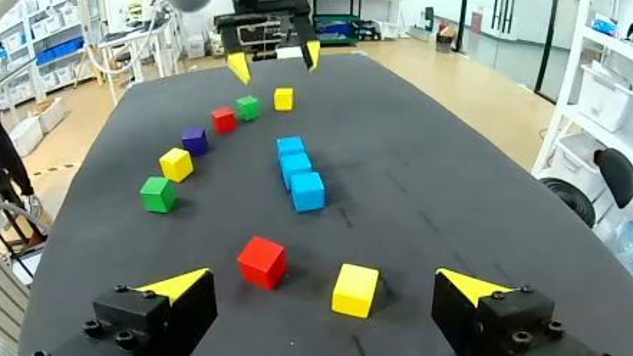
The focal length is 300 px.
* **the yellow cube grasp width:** 3cm
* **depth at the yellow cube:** 22cm
